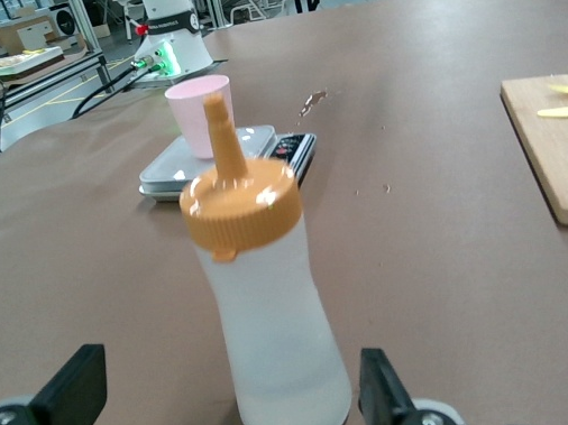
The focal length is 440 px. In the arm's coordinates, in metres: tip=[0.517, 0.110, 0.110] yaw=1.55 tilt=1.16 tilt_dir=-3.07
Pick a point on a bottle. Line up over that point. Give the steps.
Bottle: at (241, 208)
Spot straight below the gripper: below the picture
Gap right in the picture ≈ 0.011 m
Gap up in the picture ≈ 0.037 m
Picture right, in the arm's axes = (cos(yaw), sin(yaw)) = (cos(1.55), sin(1.55)) = (0.021, 1.000)
Picture up, in the arm's axes = (-sin(yaw), cos(yaw)) = (-1.000, 0.021)
Move = gap right × picture right + gap up × picture up = 0.011 × (0.021, 1.000) + 0.037 × (-1.000, 0.021) = (-0.037, 0.012) m
New position = tip + move = (0.517, 0.110) + (-0.037, 0.012) = (0.480, 0.122) m
Length of the move = √((-0.037)² + 0.012²) = 0.039 m
Lined up already (within 0.02 m)? 0.039 ≥ 0.02, so no
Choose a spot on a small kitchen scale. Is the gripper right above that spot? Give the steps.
Small kitchen scale: at (176, 167)
Spot straight below the gripper: below the picture
Gap right in the picture ≈ -0.114 m
Gap up in the picture ≈ 0.369 m
Picture right, in the arm's axes = (cos(yaw), sin(yaw)) = (cos(1.55), sin(1.55)) = (0.021, 1.000)
Picture up, in the arm's axes = (-sin(yaw), cos(yaw)) = (-1.000, 0.021)
Move = gap right × picture right + gap up × picture up = -0.114 × (0.021, 1.000) + 0.369 × (-1.000, 0.021) = (-0.371, -0.106) m
New position = tip + move = (0.517, 0.110) + (-0.371, -0.106) = (0.146, 0.004) m
Length of the move = √((-0.371)² + (-0.106)²) = 0.386 m
Lined up (within 0.02 m)? 0.386 ≥ 0.02, so no
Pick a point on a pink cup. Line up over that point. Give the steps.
Pink cup: at (186, 95)
Spot straight below the gripper: below the picture
Gap right in the picture ≈ -0.081 m
Gap up in the picture ≈ 0.398 m
Picture right, in the arm's axes = (cos(yaw), sin(yaw)) = (cos(1.55), sin(1.55)) = (0.021, 1.000)
Picture up, in the arm's axes = (-sin(yaw), cos(yaw)) = (-1.000, 0.021)
Move = gap right × picture right + gap up × picture up = -0.081 × (0.021, 1.000) + 0.398 × (-1.000, 0.021) = (-0.400, -0.073) m
New position = tip + move = (0.517, 0.110) + (-0.400, -0.073) = (0.117, 0.037) m
Length of the move = √((-0.400)² + (-0.073)²) = 0.407 m
Lined up already (within 0.02 m)? 0.407 ≥ 0.02, so no
